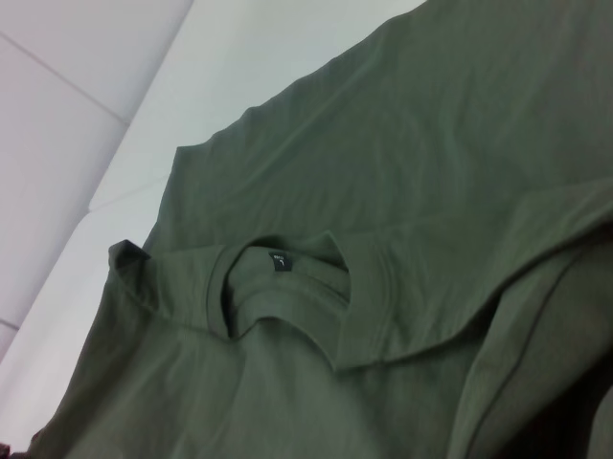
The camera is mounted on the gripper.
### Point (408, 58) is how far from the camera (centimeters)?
45.7 centimeters or so.

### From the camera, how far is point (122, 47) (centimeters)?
Point (122, 47) sits about 106.3 centimeters away.

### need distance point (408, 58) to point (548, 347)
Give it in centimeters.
approx 28.6 centimeters

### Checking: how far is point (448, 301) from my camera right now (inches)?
Depth: 11.4 inches.

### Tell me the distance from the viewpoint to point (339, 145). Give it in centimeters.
I'd estimate 45.8 centimeters.

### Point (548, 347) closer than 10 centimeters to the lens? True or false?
False.

